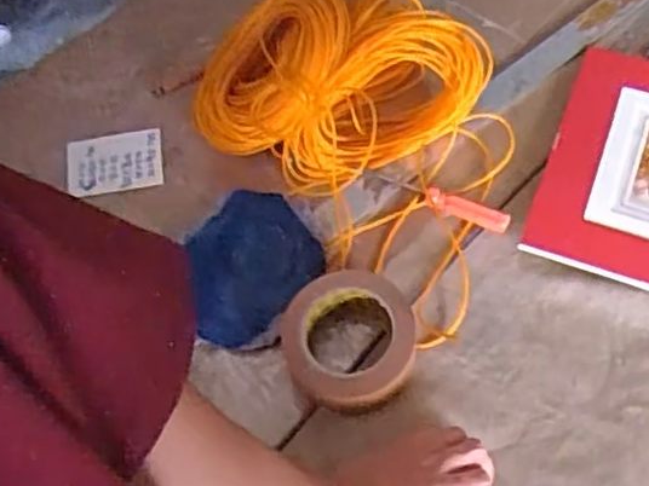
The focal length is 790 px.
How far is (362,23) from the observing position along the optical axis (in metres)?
0.807

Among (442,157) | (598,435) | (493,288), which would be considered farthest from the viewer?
(442,157)

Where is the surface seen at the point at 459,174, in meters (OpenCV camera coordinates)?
(0.143, -0.072, 0.828)

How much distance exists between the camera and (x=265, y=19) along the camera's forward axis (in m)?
0.844

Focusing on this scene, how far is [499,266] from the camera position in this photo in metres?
0.763

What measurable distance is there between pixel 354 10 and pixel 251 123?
0.167 metres

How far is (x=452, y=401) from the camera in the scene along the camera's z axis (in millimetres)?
712

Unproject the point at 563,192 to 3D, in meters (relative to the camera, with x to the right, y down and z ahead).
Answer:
(0.238, -0.050, 0.775)

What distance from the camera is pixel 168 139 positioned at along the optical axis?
90.4 cm

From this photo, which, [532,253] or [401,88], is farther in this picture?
[401,88]

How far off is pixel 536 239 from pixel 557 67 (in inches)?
9.27

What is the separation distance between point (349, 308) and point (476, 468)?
19.2 centimetres

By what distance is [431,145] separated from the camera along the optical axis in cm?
83.0

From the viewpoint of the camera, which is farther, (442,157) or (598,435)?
(442,157)

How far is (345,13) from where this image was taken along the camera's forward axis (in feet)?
2.649

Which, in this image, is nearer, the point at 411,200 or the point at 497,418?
the point at 497,418

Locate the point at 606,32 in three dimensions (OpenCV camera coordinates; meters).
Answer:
(0.325, -0.243, 0.877)

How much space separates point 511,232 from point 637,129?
185 mm

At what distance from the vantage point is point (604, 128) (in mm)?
808

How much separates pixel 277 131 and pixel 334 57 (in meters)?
0.093

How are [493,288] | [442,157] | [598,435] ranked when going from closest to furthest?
1. [598,435]
2. [493,288]
3. [442,157]

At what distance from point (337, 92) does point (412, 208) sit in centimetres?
14.0

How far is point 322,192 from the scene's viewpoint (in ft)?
2.657
